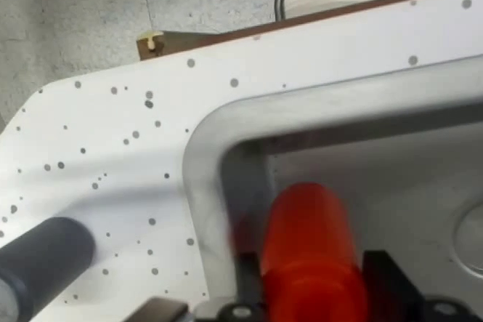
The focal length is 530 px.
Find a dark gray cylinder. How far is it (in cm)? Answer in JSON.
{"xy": [13, 283], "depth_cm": 17.9}
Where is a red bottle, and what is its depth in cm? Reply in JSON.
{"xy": [310, 272], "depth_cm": 15.7}
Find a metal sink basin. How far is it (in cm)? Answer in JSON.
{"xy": [465, 186], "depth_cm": 25.0}
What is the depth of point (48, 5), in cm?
76.9
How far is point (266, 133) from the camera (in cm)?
19.5
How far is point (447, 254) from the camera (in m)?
0.261
